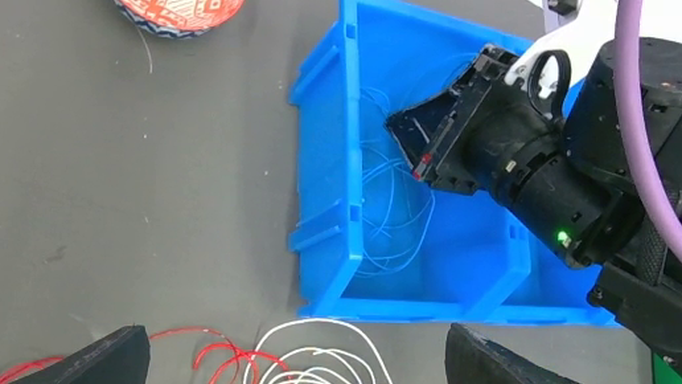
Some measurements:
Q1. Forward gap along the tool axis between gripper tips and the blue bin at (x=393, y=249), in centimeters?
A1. 25.0 centimeters

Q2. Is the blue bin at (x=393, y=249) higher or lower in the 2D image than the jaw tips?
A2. higher

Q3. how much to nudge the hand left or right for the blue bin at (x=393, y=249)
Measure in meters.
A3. right by 0.094 meters

